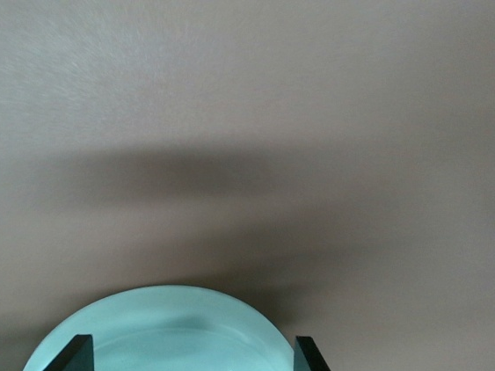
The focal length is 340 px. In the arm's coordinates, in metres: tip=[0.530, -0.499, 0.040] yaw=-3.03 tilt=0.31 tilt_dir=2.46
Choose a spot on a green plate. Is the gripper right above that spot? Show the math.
Green plate: pixel (186, 352)
Where the gripper would land: (187, 313)
Error right in the picture ≈ -0.002 m
Error up in the picture ≈ -0.024 m
Picture right, in the arm's axes = (cos(yaw), sin(yaw)) = (cos(-3.03), sin(-3.03)) = (-0.994, -0.111)
Picture up, in the arm's axes = (-sin(yaw), cos(yaw)) = (0.111, -0.994)
Move = error right × picture right + error up × picture up = -0.002 × (-0.994, -0.111) + (-0.024) × (0.111, -0.994) = (-0.001, 0.024) m
Target = tip + move = (0.530, -0.499) + (-0.001, 0.024) = (0.529, -0.475) m
Length of the move = √((-0.001)² + 0.024²) = 0.024 m
Lined up (within 0.02 m)? 0.024 ≥ 0.02, so no
